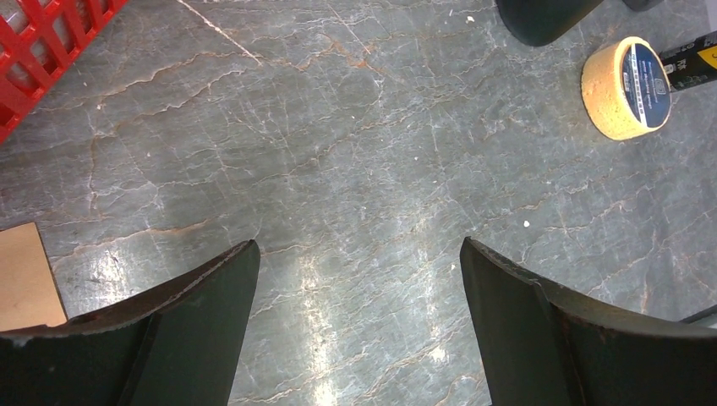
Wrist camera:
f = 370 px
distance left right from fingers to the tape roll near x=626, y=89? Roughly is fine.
right: 0.28 meters
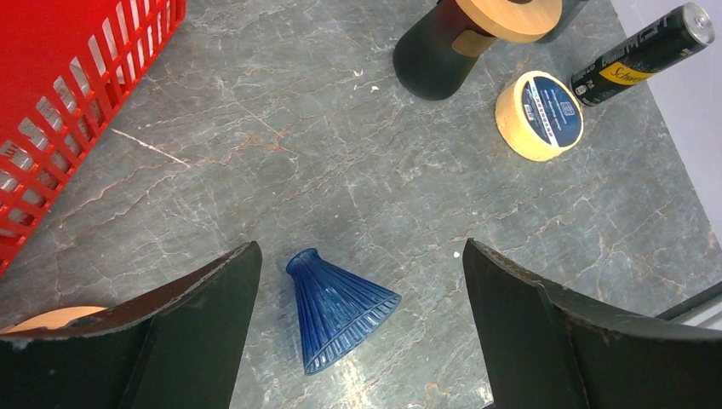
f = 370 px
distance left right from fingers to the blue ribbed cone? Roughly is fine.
left: 0.02 meters
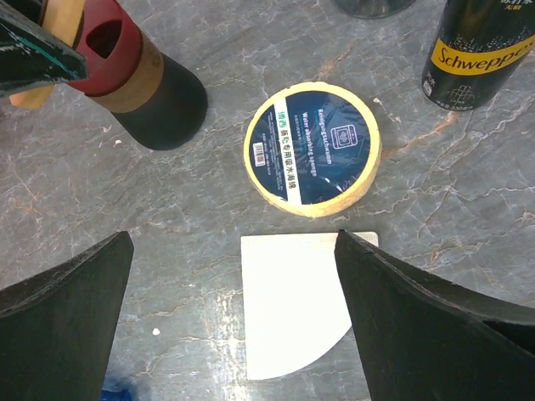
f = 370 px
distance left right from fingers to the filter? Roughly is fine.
right: 0.05 meters
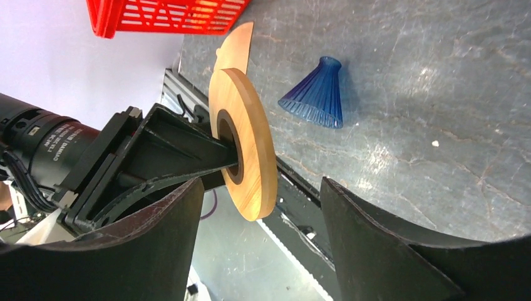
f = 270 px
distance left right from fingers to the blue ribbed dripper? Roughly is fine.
right: 0.07 meters
